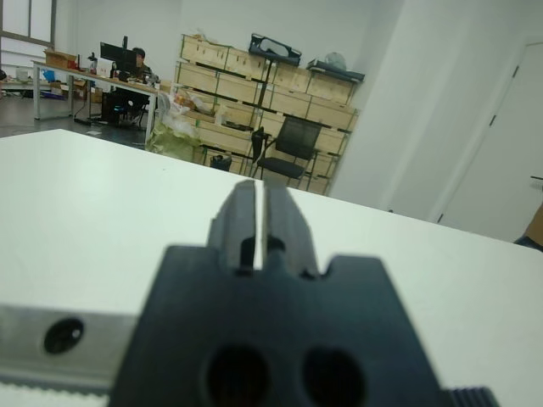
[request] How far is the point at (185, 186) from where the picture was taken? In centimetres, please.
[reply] 44.3 centimetres, roughly.
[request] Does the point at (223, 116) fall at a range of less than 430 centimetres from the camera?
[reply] Yes
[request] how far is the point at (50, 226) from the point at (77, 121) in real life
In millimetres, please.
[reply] It comes to 3568 millimetres.
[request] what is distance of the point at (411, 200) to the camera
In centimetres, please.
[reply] The point at (411, 200) sits about 257.0 centimetres away.
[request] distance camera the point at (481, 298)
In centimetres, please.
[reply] The camera is 35.6 centimetres from the point at (481, 298).
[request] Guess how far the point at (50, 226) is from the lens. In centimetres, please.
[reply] Maybe 27.3 centimetres.
